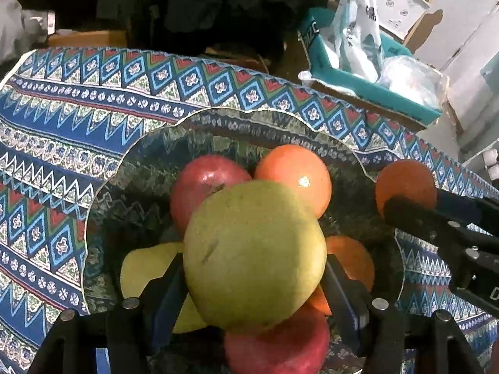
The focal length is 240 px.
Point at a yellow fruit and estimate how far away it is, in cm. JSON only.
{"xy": [149, 270], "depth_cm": 12.7}
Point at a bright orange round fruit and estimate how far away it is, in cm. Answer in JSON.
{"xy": [294, 177], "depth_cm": 16.7}
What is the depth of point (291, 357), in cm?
11.0
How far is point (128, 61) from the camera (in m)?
0.22
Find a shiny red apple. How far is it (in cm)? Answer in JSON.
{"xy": [206, 182], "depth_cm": 15.1}
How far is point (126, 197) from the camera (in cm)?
19.1
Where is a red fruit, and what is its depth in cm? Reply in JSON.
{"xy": [278, 354], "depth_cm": 11.0}
